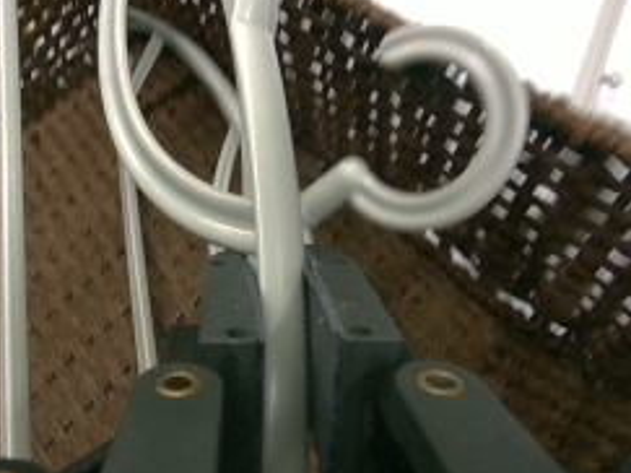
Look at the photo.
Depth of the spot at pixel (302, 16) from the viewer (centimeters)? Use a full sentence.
The depth of the spot at pixel (302, 16) is 23.1 cm.

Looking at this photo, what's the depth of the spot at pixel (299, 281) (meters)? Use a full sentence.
Looking through the camera, the spot at pixel (299, 281) is about 0.100 m away.

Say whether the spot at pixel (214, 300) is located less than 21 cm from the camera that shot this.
yes

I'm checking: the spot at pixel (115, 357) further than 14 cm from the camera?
yes

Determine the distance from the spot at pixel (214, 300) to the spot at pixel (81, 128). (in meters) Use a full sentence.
The distance separating the spot at pixel (214, 300) and the spot at pixel (81, 128) is roughly 0.285 m.

